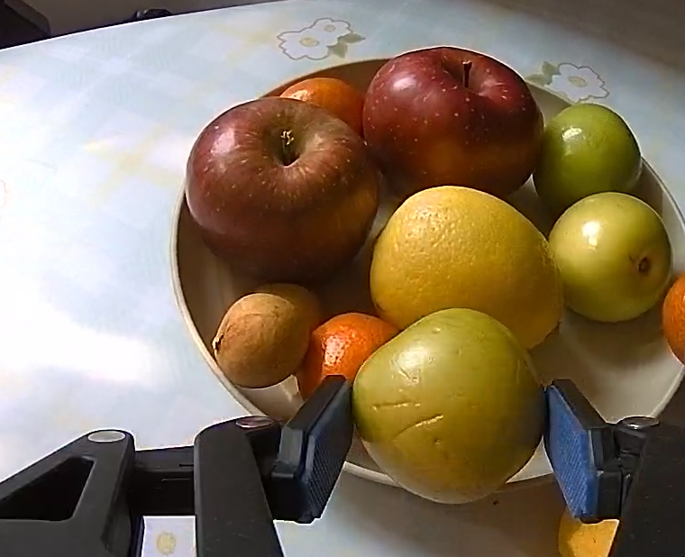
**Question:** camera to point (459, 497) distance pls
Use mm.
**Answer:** 143 mm

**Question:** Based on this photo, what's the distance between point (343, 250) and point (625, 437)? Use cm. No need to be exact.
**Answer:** 13 cm

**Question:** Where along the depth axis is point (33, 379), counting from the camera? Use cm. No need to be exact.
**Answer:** 23 cm

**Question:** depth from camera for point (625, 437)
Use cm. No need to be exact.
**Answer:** 10 cm

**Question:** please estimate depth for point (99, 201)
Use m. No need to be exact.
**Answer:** 0.27 m

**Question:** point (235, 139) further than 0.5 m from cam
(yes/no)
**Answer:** no

